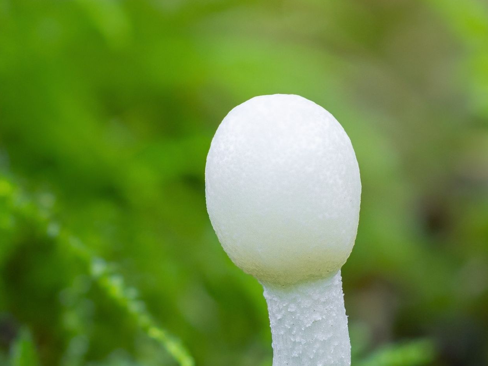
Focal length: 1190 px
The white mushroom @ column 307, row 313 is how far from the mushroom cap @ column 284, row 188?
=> 1.3 cm
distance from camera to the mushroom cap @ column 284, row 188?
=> 9.2 cm
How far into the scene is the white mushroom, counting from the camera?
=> 10.1 cm
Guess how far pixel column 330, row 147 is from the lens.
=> 9.4 cm
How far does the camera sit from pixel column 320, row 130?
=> 9.4 cm
